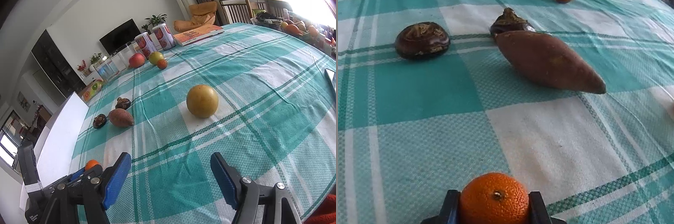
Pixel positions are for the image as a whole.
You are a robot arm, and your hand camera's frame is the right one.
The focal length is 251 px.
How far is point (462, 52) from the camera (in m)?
0.212
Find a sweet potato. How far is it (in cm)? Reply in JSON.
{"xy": [549, 61], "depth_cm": 17.6}
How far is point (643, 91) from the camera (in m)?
0.222
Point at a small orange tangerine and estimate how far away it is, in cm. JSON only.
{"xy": [494, 213], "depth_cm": 10.0}
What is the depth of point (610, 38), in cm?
28.4
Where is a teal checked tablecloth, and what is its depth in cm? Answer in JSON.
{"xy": [422, 93], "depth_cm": 17.4}
